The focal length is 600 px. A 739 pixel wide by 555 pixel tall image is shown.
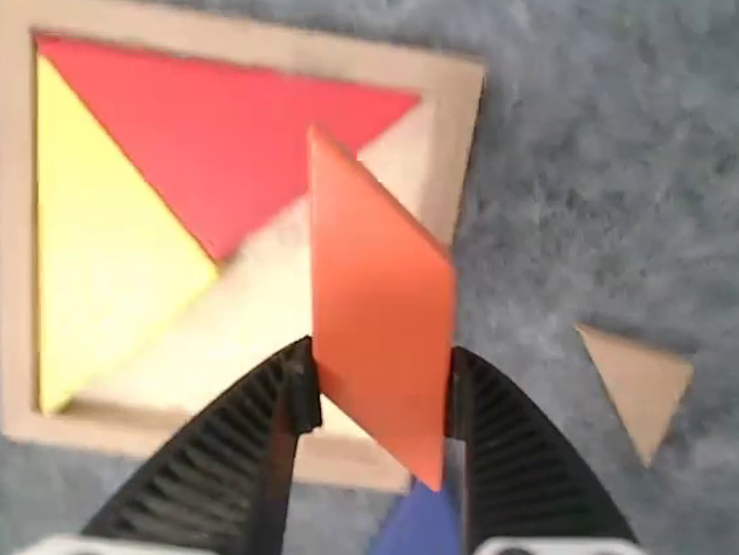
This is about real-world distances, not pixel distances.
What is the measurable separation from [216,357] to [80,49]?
0.089m

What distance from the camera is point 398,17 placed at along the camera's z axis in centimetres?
15.5

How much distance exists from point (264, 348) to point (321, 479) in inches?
1.78

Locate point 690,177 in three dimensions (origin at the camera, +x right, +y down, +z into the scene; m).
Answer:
(0.088, -0.027, 0.164)

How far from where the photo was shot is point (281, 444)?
0.101 meters

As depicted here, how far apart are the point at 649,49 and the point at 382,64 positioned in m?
0.070

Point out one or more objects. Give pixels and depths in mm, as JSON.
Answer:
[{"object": "small tan triangle", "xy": [637, 379], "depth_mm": 173}]

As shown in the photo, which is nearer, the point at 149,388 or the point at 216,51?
the point at 216,51

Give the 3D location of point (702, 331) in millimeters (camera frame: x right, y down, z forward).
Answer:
(97, 16, 176)

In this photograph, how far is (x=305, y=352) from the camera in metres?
0.120

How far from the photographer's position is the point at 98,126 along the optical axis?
0.157m

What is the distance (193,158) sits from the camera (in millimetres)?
159

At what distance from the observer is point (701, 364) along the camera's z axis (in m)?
0.179

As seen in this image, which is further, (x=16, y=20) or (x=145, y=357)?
(x=145, y=357)

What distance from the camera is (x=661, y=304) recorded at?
175mm

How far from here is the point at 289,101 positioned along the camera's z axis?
154 mm

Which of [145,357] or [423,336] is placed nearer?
[423,336]

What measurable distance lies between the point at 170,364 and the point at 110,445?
31 millimetres
